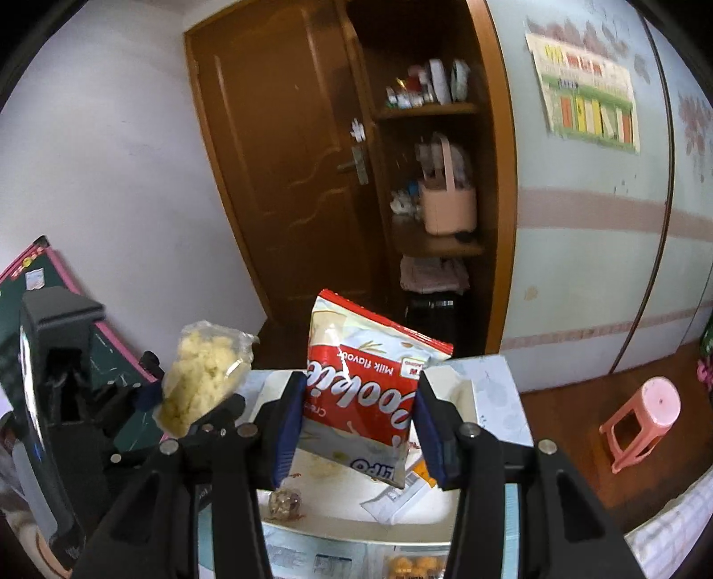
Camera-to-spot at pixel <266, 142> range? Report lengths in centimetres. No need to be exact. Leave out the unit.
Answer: 114
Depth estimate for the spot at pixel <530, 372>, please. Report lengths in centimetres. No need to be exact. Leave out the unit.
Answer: 97
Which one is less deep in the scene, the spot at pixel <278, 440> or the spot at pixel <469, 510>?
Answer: spot at pixel <469, 510>
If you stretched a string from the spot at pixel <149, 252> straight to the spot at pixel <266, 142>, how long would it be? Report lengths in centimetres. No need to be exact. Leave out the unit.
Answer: 78
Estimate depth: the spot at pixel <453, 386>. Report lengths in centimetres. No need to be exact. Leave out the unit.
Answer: 39
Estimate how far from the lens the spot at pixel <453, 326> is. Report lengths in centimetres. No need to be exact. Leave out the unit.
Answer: 114
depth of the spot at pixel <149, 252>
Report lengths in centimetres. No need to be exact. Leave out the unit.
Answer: 86
